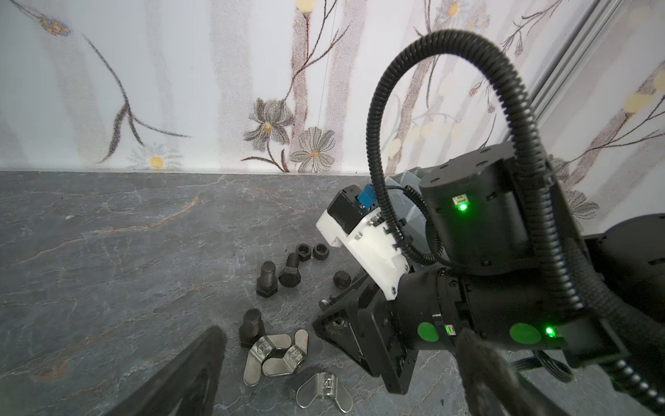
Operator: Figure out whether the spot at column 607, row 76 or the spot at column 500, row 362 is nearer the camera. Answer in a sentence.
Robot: Weighing the spot at column 500, row 362 against the spot at column 607, row 76 for camera distance, the nearer is the spot at column 500, row 362.
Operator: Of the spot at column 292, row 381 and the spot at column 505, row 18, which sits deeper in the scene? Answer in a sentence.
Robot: Of the spot at column 292, row 381 and the spot at column 505, row 18, the more remote from the camera is the spot at column 505, row 18.
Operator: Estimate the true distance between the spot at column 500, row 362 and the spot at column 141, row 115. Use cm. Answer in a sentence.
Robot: The segment joining the spot at column 500, row 362 and the spot at column 141, row 115 has a length of 50.4cm.
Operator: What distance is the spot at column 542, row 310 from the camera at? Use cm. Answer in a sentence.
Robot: The z-distance from the camera to the spot at column 542, row 310 is 13.2cm.
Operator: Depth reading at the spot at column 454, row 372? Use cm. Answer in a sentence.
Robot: In this image, the depth of the spot at column 454, row 372 is roughly 26.2cm.
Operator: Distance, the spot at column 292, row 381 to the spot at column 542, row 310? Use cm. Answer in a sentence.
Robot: The real-world distance between the spot at column 292, row 381 and the spot at column 542, row 310 is approximately 20.9cm.
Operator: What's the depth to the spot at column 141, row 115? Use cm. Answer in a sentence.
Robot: The distance from the camera to the spot at column 141, row 115 is 36.8cm.
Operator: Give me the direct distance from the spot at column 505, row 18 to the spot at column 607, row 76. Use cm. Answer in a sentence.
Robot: The spot at column 505, row 18 and the spot at column 607, row 76 are 28.1cm apart.
